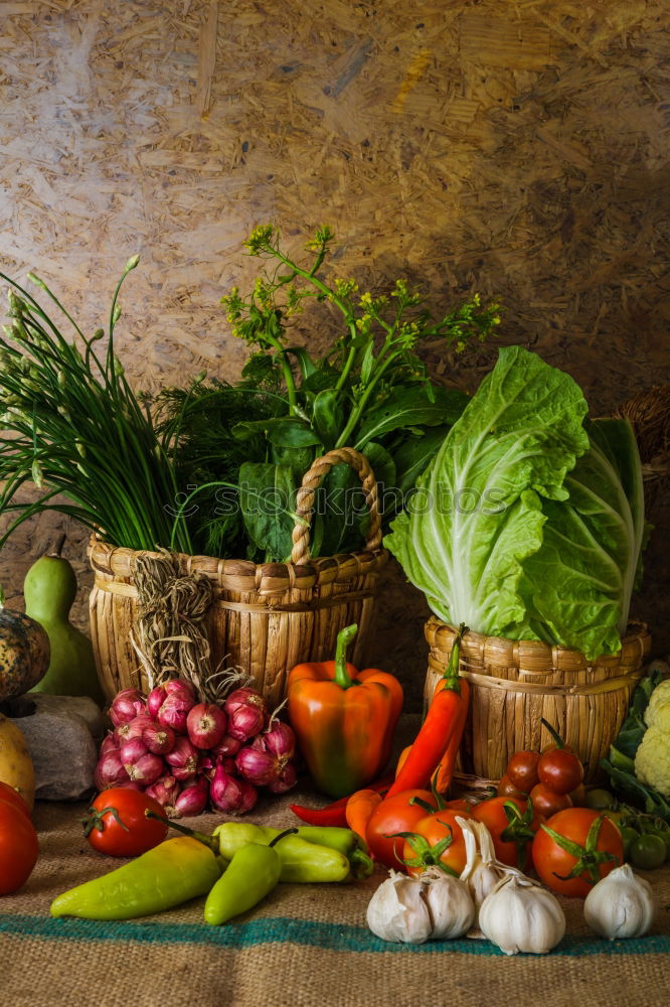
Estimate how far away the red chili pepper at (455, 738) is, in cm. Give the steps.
Endpoints: (442, 678), (444, 796)
True size ≈ 28.2 cm
Size in the image = √((444 − 442)² + (796 − 678)²) = 118 px
Focal length ≈ 890 px
Distance from the camera = focal length × true size ÷ size in the image = 890 × 28.2 ÷ 118 = 212.7 cm
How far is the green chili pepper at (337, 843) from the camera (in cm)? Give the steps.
Endpoints: (302, 825), (370, 875)
True size ≈ 17.8 cm
Size in the image = √((370 − 302)² + (875 − 825)²) = 84 px
Distance from the camera = focal length × true size ÷ size in the image = 890 × 17.8 ÷ 84 = 188.6 cm
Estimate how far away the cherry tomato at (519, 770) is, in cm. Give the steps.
Endpoints: (524, 750), (524, 794)
True size ≈ 10.0 cm
Size in the image = 794 − 750 = 44 px
Distance from the camera = focal length × true size ÷ size in the image = 890 × 10.0 ÷ 44 = 202.3 cm
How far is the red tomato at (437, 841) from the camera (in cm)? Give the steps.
Endpoints: (451, 808), (451, 873)
True size ≈ 12.7 cm
Size in the image = 873 − 808 = 65 px
Distance from the camera = focal length × true size ÷ size in the image = 890 × 12.7 ÷ 65 = 173.9 cm
